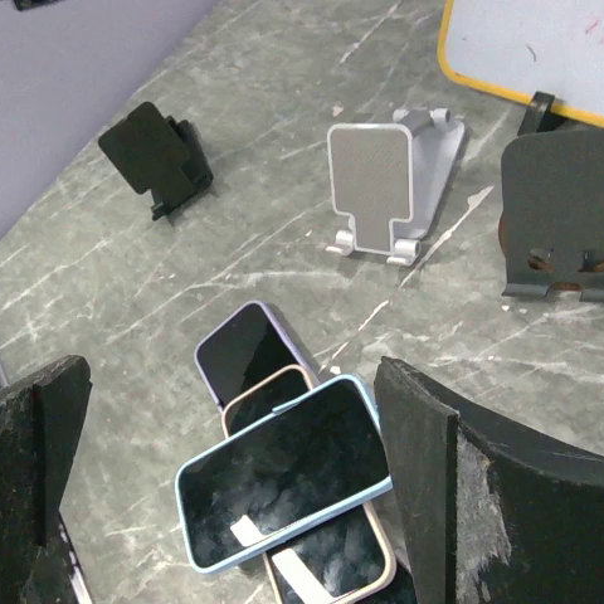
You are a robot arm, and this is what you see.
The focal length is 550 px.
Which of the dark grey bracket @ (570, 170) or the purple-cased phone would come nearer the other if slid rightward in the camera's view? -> the purple-cased phone
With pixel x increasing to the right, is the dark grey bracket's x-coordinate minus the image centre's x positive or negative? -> positive
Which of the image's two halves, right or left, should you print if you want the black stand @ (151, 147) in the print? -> left
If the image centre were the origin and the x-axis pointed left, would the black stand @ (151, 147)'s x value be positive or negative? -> positive
